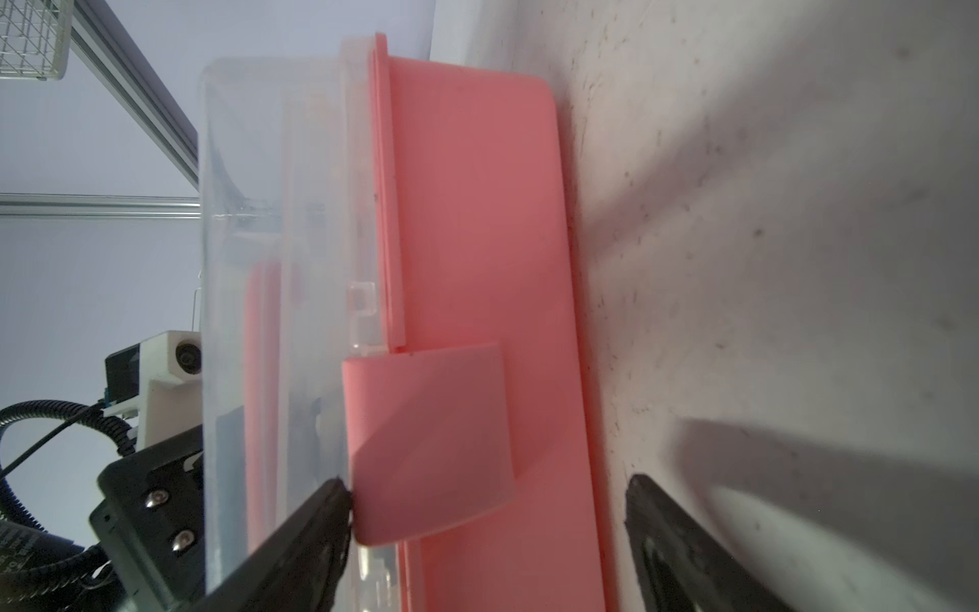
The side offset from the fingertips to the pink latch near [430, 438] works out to 1.6 centimeters left.
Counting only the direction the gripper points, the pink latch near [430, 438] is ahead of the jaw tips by 0.9 centimeters.
